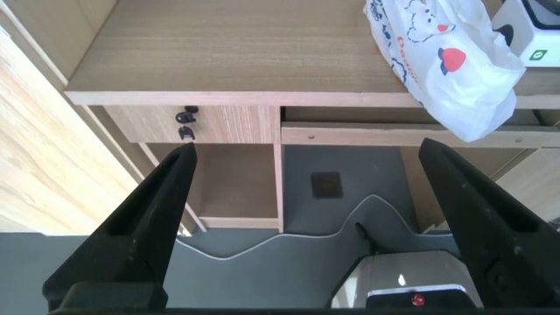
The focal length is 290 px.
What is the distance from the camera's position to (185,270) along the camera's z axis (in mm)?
1024

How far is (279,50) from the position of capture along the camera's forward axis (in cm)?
50.5

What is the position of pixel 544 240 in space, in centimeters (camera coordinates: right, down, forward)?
(7.0, 2.0, 7.9)

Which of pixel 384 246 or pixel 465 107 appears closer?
pixel 465 107

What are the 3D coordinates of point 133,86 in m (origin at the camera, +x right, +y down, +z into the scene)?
(-0.227, -0.123, 0.457)

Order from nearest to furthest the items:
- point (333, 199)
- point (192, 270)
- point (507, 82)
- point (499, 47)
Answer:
1. point (507, 82)
2. point (499, 47)
3. point (192, 270)
4. point (333, 199)

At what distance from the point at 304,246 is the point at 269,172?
29.5 centimetres

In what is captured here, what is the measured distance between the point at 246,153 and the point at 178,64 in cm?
65.8

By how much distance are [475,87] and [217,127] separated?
0.398 metres

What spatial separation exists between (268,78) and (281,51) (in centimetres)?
7.2

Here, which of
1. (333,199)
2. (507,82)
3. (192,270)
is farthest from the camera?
(333,199)

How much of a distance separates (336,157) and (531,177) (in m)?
0.672

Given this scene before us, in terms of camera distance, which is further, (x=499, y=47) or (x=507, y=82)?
(x=499, y=47)

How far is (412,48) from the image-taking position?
14.74 inches

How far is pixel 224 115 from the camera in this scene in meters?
0.517

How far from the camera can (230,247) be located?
1.069 meters

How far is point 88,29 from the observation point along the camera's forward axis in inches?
20.00

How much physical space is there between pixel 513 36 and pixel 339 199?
0.785 metres

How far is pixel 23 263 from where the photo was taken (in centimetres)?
105.5

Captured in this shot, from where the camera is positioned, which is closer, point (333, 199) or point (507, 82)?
point (507, 82)

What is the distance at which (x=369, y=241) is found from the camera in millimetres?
1073

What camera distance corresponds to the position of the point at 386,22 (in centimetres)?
44.7

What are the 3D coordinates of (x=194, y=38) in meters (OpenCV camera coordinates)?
(-0.151, -0.226, 0.523)
